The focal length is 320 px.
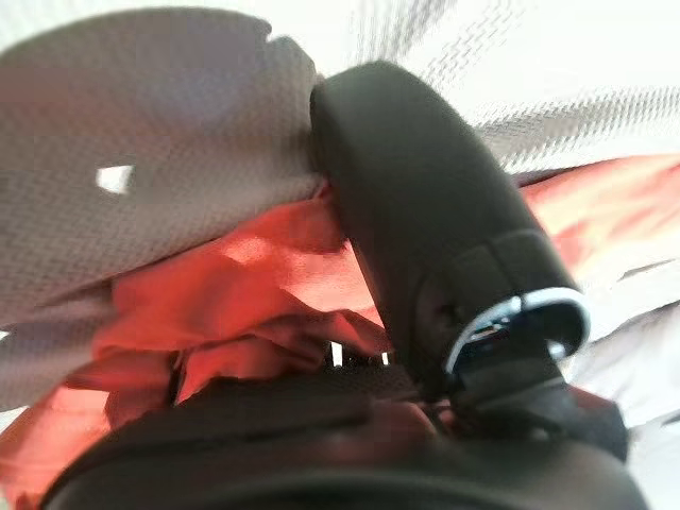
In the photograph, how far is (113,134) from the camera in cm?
7.3

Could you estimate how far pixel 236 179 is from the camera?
0.270ft

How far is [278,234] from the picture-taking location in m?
0.084

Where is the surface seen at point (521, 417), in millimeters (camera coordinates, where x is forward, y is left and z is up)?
(47, -27, -24)

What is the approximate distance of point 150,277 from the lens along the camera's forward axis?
84mm

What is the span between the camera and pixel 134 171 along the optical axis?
0.252 feet

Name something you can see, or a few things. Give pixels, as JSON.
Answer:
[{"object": "bunched red cloth", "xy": [214, 287]}]

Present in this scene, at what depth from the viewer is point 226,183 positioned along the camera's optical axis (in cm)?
8.2

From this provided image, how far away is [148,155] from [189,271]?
2.9 centimetres

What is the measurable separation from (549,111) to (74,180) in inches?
4.87

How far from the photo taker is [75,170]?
0.074 metres

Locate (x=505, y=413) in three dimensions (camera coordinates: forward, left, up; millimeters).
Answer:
(47, -25, -24)

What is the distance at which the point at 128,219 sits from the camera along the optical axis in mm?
78
